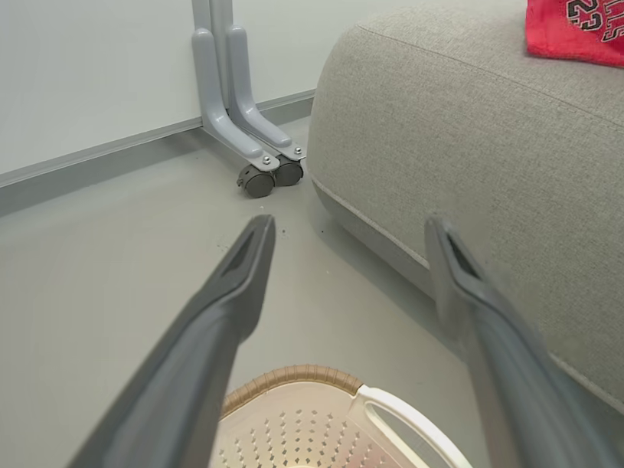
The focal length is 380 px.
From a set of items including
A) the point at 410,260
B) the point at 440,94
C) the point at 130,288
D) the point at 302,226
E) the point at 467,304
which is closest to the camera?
the point at 467,304

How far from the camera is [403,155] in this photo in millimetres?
385

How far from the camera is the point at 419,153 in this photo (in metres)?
0.369

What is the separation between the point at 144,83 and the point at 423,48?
0.464 metres

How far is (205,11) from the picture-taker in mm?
609

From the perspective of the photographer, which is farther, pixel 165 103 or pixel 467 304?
pixel 165 103

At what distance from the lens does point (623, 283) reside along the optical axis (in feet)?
0.891

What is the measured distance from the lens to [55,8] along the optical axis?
0.477 metres

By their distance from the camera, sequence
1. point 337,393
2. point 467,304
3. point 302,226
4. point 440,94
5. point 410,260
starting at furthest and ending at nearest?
point 302,226 > point 410,260 > point 440,94 > point 337,393 > point 467,304

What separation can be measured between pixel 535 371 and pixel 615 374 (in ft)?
1.126

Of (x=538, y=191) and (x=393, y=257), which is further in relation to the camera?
(x=393, y=257)

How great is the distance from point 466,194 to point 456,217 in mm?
28

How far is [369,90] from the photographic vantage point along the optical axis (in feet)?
1.301

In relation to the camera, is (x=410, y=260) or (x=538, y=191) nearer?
(x=538, y=191)

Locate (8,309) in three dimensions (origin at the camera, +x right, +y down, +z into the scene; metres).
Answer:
(-0.372, 0.093, 0.477)

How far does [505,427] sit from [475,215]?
31.7 centimetres

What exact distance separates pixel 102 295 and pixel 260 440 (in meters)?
0.314

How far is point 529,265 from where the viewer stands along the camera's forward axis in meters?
0.325

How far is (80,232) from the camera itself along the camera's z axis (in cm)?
58.0

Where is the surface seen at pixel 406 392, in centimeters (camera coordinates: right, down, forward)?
(11.0, 18.3, 43.7)

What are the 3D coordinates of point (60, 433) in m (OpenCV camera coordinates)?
(-0.247, 0.197, 0.386)

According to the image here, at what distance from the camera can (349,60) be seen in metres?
0.415

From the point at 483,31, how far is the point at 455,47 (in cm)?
3.7
